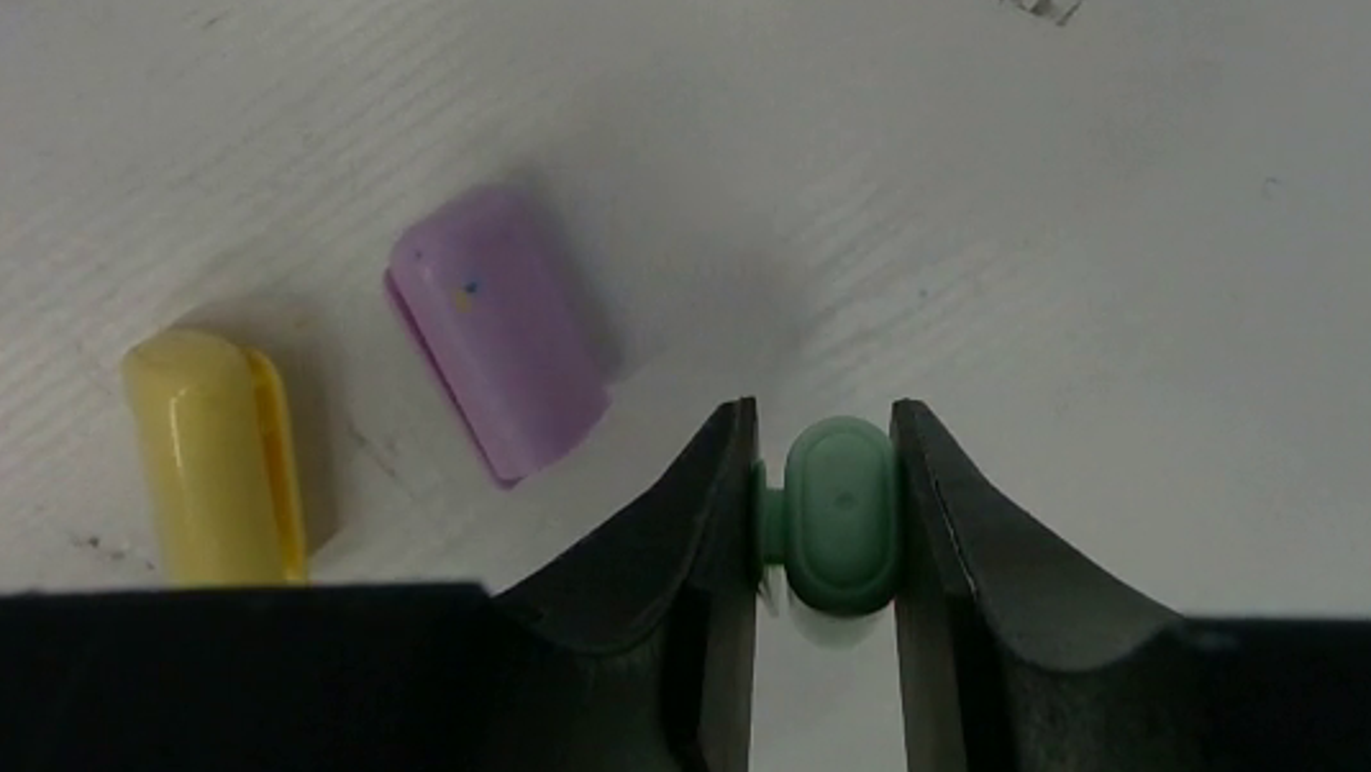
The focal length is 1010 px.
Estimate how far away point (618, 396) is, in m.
0.173
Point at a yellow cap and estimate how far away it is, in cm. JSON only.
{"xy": [224, 457], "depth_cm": 14.0}
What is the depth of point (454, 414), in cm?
15.4
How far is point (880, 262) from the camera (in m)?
0.181
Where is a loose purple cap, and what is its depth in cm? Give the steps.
Pixel: (503, 332)
Endpoints: (441, 205), (576, 444)
Apparent span = sqrt((576 - 441)^2 + (444 - 205)^2) = 274 px
True span: about 4.1 cm
Depth = focal length * true span / apparent span = 1010 * 4.1 / 274 = 15.1 cm
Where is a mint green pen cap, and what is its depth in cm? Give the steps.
Pixel: (836, 521)
Endpoints: (827, 421), (827, 614)
Apparent span = 614 - 421 = 193 px
True span: about 2.4 cm
Depth = focal length * true span / apparent span = 1010 * 2.4 / 193 = 12.6 cm
